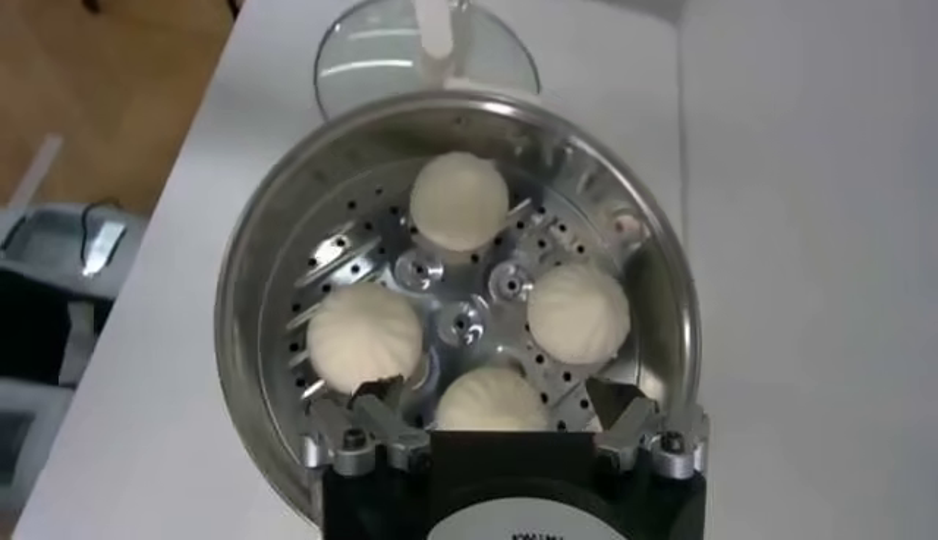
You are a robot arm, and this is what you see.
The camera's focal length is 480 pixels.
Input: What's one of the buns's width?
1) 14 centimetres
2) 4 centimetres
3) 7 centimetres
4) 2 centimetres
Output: 3
